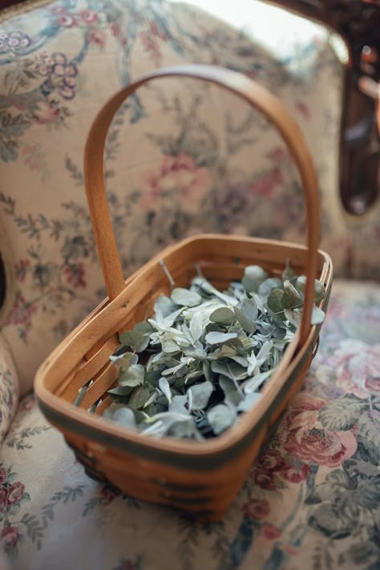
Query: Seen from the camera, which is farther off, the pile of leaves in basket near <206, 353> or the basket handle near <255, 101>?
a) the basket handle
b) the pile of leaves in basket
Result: b
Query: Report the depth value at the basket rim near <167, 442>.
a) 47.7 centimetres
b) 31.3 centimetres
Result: a
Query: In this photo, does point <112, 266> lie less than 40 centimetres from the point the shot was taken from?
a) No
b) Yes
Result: a
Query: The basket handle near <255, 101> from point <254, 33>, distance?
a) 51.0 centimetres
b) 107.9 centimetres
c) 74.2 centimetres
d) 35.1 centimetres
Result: d
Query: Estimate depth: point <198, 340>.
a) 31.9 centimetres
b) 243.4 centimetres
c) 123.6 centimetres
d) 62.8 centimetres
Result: d
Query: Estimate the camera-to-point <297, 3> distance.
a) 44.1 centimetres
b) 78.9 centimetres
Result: b
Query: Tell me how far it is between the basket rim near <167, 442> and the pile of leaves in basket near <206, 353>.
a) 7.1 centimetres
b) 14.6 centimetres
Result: b
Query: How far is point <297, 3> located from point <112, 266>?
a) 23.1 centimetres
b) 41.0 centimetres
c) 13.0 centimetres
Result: b
